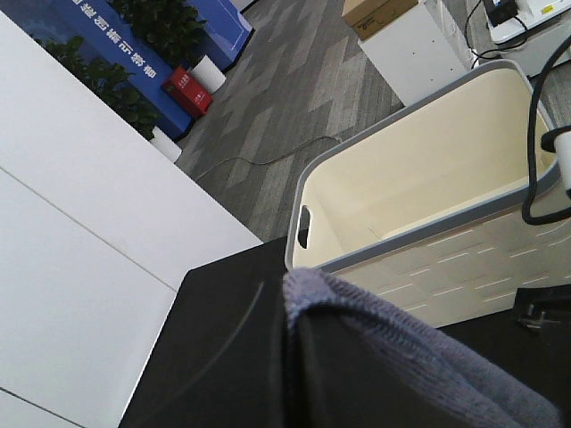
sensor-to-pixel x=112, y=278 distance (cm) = 109.8
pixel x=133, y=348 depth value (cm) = 104.5
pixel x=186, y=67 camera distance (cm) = 498.0
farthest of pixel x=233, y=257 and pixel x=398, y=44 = pixel x=398, y=44
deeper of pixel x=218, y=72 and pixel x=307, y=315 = pixel x=218, y=72
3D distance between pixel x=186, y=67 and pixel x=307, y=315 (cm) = 521.7
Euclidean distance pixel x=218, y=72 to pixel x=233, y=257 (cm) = 432.8
